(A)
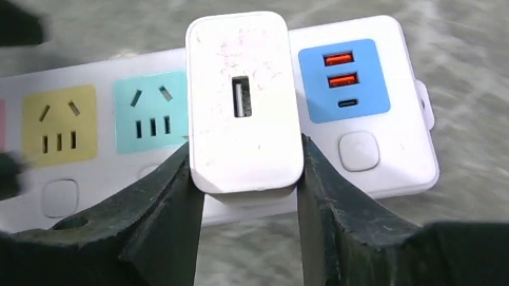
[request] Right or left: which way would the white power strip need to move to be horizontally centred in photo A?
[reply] right
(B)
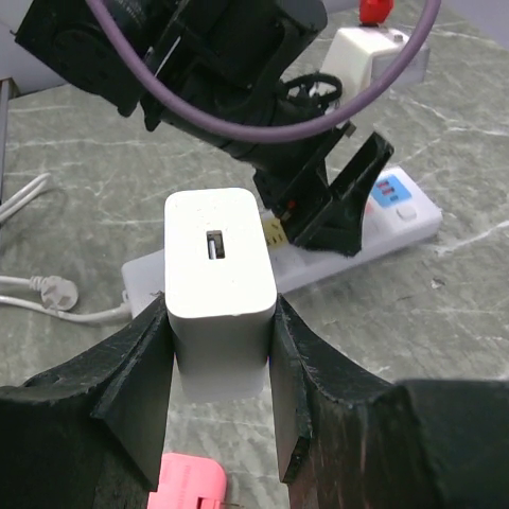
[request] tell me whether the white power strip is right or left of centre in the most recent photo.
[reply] right
